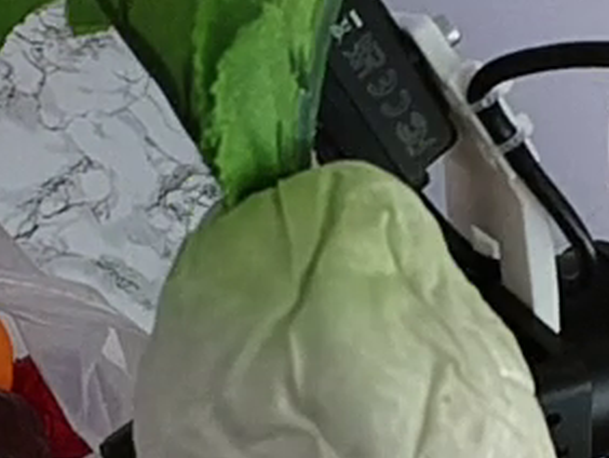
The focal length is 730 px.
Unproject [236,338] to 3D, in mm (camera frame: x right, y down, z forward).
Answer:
(-7, 11, 72)

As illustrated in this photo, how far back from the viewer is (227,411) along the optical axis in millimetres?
69

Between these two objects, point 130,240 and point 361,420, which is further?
point 130,240

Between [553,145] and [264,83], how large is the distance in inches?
23.34

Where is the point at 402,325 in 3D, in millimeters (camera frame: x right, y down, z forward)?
(10, 10, 72)

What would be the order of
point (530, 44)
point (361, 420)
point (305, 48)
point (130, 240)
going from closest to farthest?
1. point (361, 420)
2. point (305, 48)
3. point (130, 240)
4. point (530, 44)

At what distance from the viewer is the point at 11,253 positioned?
1.551 ft

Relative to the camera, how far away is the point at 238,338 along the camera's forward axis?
72 mm

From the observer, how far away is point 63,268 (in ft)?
1.67

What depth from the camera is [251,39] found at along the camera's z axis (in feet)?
0.27

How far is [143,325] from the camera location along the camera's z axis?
540 millimetres

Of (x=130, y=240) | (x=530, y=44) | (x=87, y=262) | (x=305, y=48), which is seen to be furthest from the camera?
(x=530, y=44)

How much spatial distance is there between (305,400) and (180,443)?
0.01 metres

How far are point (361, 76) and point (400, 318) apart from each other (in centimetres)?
7.3

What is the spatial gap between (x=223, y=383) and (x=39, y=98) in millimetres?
556

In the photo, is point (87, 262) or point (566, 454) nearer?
point (566, 454)

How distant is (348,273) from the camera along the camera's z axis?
0.07 m

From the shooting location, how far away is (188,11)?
88 millimetres

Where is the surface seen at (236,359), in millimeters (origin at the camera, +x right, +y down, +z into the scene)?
(-7, 13, 71)

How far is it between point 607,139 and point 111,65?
0.46 meters

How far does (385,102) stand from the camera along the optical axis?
13.7cm

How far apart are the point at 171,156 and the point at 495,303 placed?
55.6cm

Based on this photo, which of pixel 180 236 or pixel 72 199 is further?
pixel 180 236
